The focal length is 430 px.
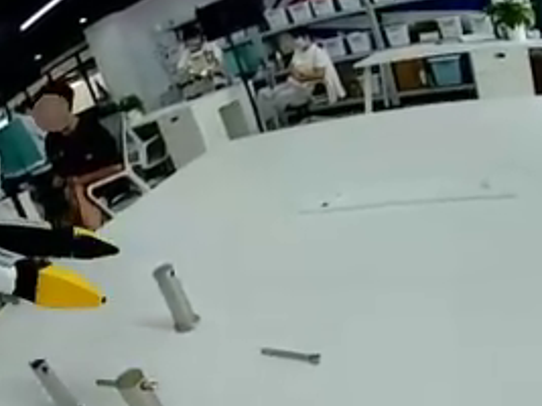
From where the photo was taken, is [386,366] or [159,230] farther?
[159,230]

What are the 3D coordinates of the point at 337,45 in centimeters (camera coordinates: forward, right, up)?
(508.8, 88.6, 197.2)

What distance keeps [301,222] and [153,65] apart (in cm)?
567.2

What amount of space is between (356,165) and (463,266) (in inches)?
14.90

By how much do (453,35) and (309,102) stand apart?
1.983 m

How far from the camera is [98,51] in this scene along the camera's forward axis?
5486 millimetres

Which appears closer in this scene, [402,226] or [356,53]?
[402,226]

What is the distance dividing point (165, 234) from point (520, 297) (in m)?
0.530

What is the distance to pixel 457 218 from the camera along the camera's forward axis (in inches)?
17.97

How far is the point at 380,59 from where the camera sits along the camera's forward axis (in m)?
2.978

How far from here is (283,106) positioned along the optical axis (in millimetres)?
4449

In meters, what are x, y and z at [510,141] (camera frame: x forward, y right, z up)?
(0.653, 0.413, 0.123)

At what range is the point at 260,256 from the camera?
0.498 m

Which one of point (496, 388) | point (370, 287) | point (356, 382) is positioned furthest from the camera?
point (370, 287)

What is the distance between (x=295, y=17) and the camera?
5.136 m

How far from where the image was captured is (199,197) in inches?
31.79

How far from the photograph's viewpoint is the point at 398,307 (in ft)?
1.117

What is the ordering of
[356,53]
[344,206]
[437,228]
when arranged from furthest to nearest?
1. [356,53]
2. [344,206]
3. [437,228]

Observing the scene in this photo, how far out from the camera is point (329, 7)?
16.187ft

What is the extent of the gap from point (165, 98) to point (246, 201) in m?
5.236

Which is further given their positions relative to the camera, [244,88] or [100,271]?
[244,88]

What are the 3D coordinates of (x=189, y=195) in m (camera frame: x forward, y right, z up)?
(0.844, -0.160, 0.015)

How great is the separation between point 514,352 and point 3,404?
18.47 inches
